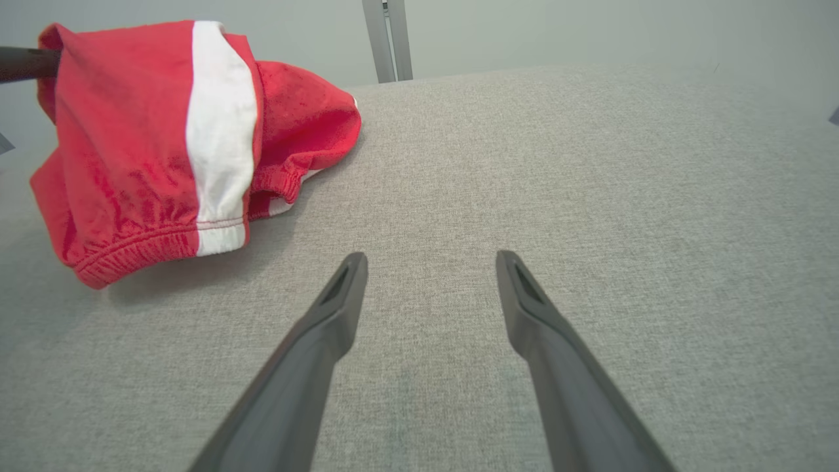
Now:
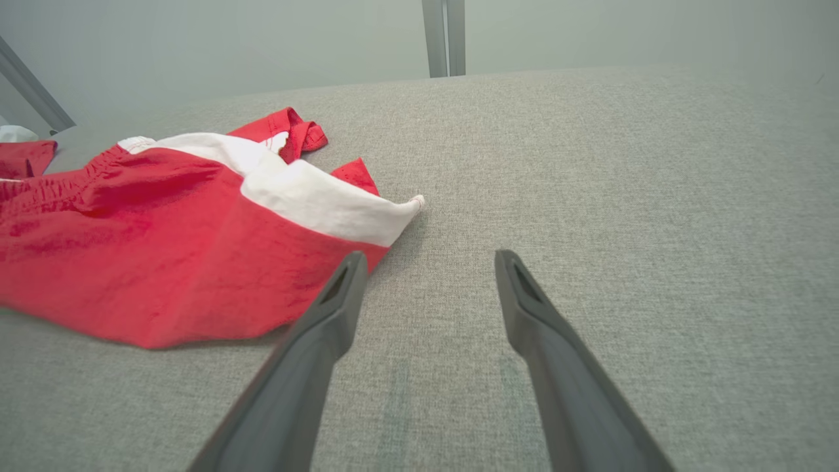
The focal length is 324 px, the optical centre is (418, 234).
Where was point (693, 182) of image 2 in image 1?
[591, 163]
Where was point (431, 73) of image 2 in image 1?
[379, 79]
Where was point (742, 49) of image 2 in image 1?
[664, 46]
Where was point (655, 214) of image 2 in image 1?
[554, 193]
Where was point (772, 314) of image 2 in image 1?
[649, 269]
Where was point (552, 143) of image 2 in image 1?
[472, 138]
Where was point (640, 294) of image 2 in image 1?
[536, 261]
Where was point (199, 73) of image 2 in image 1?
hidden
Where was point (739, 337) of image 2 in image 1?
[618, 290]
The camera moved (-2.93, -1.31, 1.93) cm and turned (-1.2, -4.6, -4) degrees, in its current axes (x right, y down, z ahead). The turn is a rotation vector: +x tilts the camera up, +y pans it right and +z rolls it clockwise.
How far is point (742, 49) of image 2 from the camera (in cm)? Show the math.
Match in image 1: (664, 46)
Lens distortion: too large to triangulate
Depth ~ 57.3 cm
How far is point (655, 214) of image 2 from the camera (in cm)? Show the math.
Match in image 1: (554, 193)
Lens distortion: small
Without the rotation = (554, 193) rotated by (1.2, 4.6, 4) degrees = (589, 195)
Disparity in x = 589 - 655 = -66 px
Pixels from centre = 589 - 418 = 171 px
Depth = (focal length * move right - pixels from centre * move ahead) / disparity = (324 * (-2.93) - 171 * 1.93) / (-66) = (-949.32 - 330.03) / (-66) = -1279.35 / (-66) = 19.4 cm
